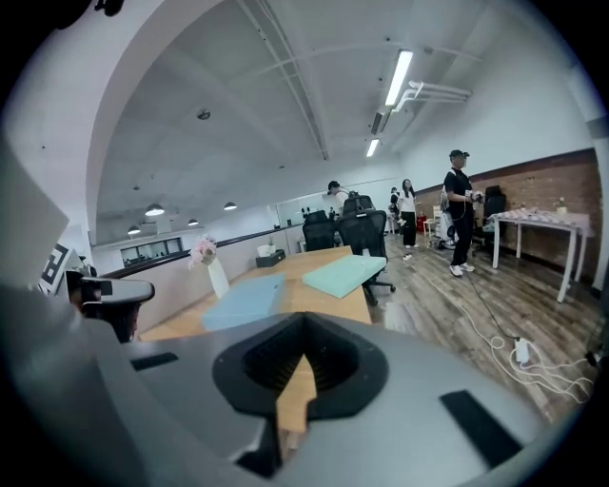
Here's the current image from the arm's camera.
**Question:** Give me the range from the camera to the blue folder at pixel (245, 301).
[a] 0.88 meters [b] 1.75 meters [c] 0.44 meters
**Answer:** c

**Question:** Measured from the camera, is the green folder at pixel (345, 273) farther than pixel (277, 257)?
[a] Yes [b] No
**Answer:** b

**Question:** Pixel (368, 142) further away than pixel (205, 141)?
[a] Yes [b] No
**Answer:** a

